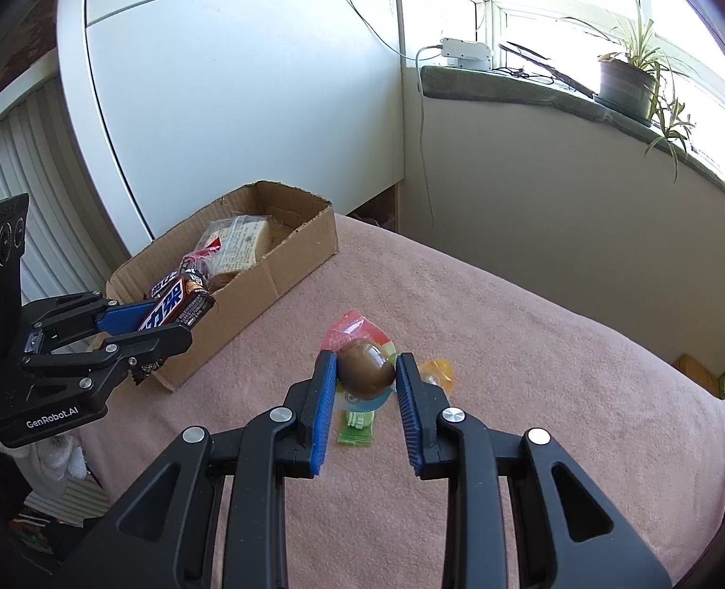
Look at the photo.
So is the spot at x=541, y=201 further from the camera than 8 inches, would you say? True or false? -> True.
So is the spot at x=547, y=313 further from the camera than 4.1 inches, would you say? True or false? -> True.
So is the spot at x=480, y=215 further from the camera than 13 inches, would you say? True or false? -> True.
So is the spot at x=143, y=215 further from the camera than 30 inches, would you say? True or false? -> False.
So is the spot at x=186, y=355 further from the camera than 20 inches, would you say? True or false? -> False.
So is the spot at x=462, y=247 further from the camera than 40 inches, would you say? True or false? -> False.
